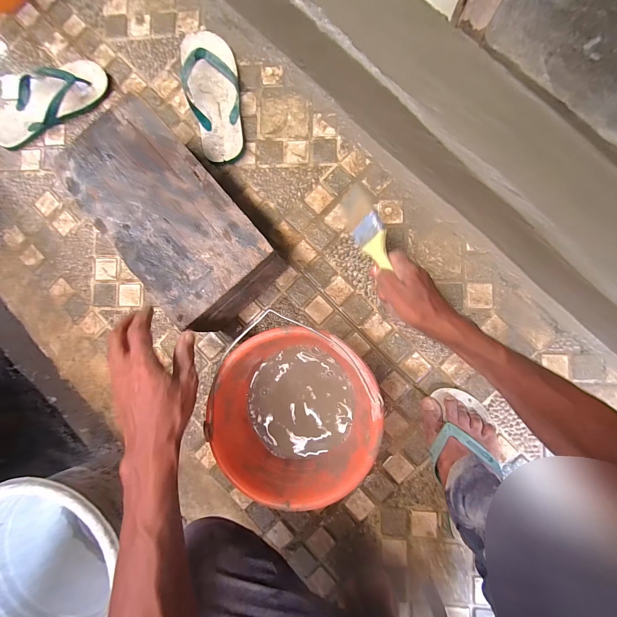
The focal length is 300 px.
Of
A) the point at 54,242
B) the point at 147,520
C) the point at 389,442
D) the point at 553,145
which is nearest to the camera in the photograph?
the point at 147,520

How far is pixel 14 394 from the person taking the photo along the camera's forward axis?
0.741m

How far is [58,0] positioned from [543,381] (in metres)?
1.097

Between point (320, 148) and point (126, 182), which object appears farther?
point (320, 148)

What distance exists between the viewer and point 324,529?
0.547 meters

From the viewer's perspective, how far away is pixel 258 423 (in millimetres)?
497

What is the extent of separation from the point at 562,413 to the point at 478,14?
0.519 metres

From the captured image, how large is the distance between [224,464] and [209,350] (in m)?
0.227

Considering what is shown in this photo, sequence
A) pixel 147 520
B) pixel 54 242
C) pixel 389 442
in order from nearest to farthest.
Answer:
pixel 147 520 → pixel 389 442 → pixel 54 242

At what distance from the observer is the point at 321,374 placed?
495mm

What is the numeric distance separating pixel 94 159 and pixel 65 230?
22.5 centimetres

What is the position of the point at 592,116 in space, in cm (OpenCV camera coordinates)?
(37.5, -25.3, 39.5)

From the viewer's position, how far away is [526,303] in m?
0.537

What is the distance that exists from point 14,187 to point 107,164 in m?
0.332

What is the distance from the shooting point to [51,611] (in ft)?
1.583

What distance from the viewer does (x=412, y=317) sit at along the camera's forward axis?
37.5 centimetres

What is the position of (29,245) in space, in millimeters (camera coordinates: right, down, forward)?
(-566, -128, 608)

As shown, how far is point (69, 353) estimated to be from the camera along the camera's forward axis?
604mm

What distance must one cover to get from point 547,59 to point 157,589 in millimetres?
735

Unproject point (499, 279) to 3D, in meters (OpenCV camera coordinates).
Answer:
(0.346, -0.053, 0.542)

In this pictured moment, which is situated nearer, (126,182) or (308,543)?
(126,182)

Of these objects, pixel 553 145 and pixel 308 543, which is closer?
pixel 553 145

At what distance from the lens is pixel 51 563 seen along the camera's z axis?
538mm
